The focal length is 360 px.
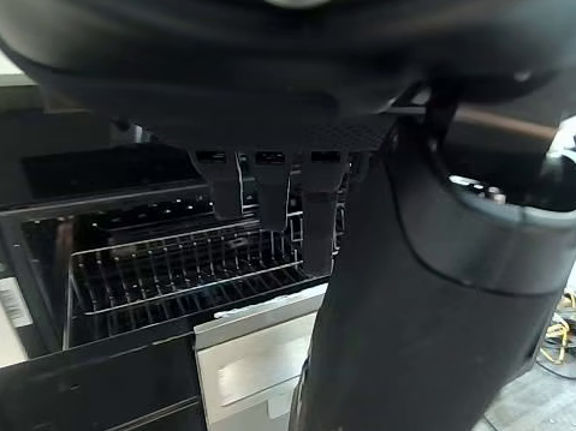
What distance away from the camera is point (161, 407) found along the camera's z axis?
249mm

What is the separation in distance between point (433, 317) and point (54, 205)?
407 mm

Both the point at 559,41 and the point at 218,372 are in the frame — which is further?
the point at 218,372

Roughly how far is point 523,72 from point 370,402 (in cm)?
6.4

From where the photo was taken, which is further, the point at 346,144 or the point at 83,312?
the point at 83,312

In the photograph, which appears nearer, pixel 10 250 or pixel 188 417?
pixel 188 417

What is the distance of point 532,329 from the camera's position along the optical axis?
0.06 meters

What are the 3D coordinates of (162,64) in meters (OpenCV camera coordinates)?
(-0.017, -0.021, 0.051)

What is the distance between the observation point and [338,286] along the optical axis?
74 millimetres

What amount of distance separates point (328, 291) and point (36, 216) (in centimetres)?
39.0

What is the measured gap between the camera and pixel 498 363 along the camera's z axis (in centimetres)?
6.2

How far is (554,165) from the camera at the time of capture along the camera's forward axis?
0.06 m

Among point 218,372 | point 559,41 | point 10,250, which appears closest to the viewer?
point 559,41

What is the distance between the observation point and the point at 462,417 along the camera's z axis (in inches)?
2.71

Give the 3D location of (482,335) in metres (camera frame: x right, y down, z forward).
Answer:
(0.033, 0.020, 0.060)

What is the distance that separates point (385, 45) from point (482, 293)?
4.0 cm

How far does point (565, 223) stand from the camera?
52 mm

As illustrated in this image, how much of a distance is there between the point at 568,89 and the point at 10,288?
1.607 feet

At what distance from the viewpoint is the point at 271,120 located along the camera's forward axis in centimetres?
6.7

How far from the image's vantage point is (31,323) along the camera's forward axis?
16.70 inches

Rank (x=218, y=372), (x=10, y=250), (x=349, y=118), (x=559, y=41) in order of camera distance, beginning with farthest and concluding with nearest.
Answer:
(x=10, y=250)
(x=218, y=372)
(x=349, y=118)
(x=559, y=41)

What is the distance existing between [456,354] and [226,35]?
6.2 cm

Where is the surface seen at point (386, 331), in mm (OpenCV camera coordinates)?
(18, 21, 65)
